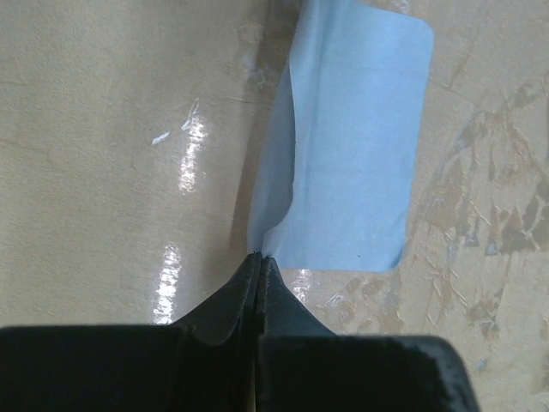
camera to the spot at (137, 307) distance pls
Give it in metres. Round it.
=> About 0.18m.
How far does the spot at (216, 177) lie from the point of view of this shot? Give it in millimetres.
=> About 173mm.
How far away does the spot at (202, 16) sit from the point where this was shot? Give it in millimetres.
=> About 161mm.
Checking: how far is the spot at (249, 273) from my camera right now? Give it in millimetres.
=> About 119mm.
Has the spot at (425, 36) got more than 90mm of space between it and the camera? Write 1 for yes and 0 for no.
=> 1
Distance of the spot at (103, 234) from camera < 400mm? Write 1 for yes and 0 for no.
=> 1
